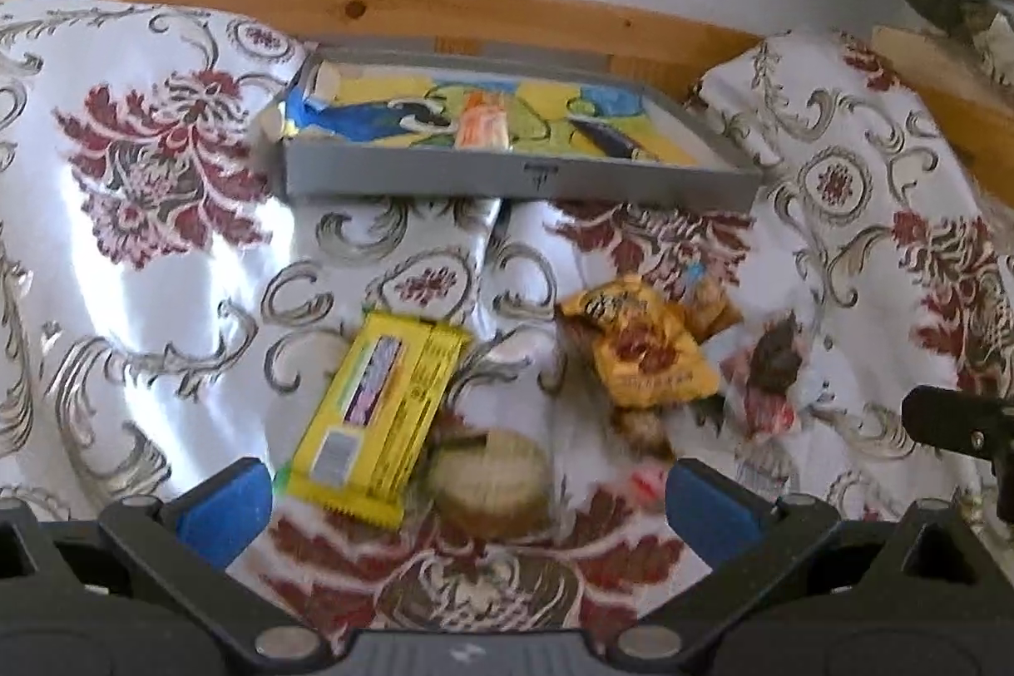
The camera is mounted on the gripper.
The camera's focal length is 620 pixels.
Measured across, the yellow bar comes to 51 millimeters.
In camera coordinates, the bed cover has a depth of 242 millimeters.
